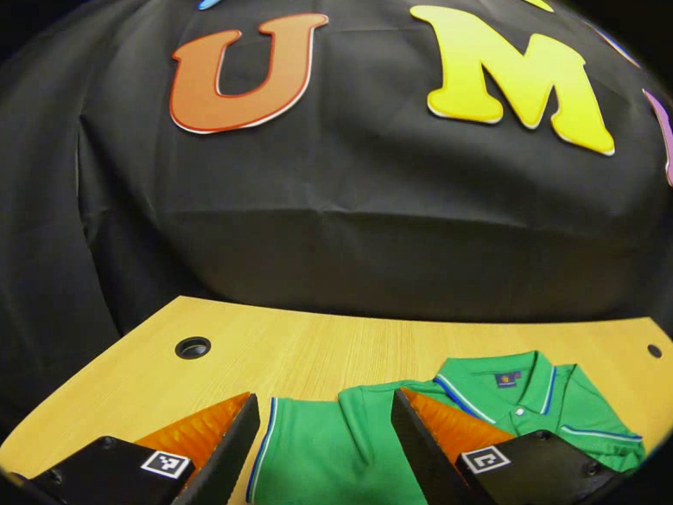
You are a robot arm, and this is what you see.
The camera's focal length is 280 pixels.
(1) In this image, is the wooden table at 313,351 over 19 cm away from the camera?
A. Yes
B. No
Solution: A
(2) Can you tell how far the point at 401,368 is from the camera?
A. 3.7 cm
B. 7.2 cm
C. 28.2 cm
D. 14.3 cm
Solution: C
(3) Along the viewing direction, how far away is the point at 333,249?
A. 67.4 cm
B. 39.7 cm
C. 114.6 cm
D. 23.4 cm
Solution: B
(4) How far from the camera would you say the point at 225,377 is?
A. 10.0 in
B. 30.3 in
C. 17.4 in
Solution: A
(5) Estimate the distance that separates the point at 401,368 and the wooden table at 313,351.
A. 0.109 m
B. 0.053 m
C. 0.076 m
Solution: A
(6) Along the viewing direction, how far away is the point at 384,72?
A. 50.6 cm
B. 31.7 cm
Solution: B
